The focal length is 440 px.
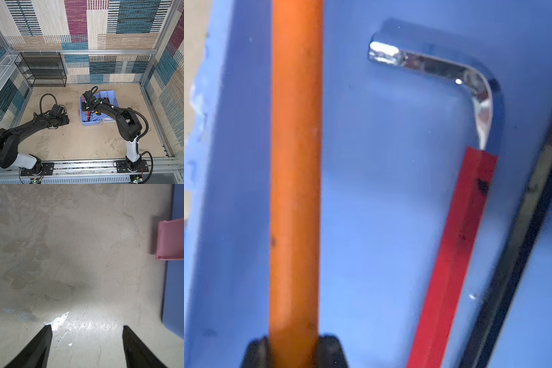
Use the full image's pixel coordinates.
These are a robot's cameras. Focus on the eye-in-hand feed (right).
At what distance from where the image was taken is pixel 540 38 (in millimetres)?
163

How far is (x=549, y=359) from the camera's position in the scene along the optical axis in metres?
0.169

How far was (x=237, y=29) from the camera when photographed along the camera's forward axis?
11.0 centimetres

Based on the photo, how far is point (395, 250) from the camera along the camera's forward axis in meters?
0.175

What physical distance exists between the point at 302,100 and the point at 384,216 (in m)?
0.100

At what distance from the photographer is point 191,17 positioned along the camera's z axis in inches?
7.33

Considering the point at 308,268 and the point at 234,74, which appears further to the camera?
the point at 234,74

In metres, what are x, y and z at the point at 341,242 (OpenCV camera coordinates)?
(-0.012, 0.020, 0.178)

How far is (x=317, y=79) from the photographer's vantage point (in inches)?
3.18

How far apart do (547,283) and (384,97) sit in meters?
0.080

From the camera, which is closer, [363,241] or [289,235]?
[289,235]

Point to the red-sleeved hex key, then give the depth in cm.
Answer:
(453,249), 16.8 cm

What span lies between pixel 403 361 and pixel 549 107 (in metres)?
0.099

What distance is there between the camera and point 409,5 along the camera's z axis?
16.9 cm

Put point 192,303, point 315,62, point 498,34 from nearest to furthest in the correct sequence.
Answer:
point 315,62
point 192,303
point 498,34

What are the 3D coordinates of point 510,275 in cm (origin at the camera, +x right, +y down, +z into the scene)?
(4.6, 2.7, 16.7)

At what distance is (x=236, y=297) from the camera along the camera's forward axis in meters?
0.137

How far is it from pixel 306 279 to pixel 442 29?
0.116 meters
